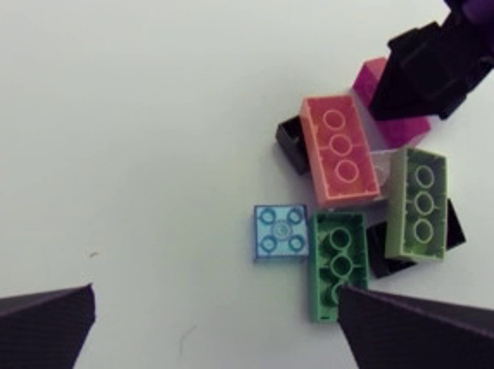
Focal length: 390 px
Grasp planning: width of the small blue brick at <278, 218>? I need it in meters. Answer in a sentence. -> To grasp the small blue brick at <278, 218>, the gripper must open about 0.030 m.
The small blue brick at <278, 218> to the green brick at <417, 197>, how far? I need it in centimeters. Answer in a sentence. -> The straight-line distance between the small blue brick at <278, 218> and the green brick at <417, 197> is 8.2 cm.
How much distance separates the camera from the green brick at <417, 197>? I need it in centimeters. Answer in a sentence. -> The depth of the green brick at <417, 197> is 20.3 cm.
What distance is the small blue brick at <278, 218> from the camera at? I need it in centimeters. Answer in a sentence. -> The small blue brick at <278, 218> sits 22.5 cm from the camera.
